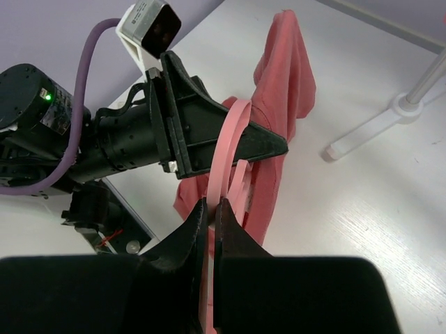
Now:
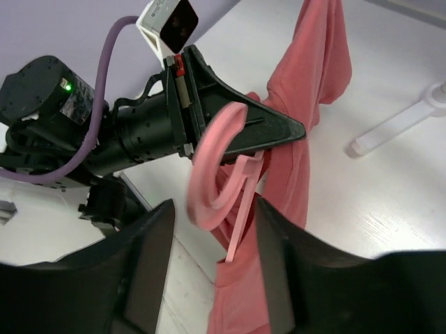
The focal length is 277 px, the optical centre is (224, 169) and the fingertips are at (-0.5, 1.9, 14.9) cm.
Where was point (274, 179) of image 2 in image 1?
[260, 191]
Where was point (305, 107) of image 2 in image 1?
[285, 122]
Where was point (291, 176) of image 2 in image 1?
[275, 188]
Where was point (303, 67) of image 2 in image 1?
[280, 86]
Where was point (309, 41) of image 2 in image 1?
[282, 65]
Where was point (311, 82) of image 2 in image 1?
[287, 100]
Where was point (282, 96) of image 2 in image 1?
[265, 111]
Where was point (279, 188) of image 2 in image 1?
[263, 201]
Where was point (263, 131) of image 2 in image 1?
[245, 146]
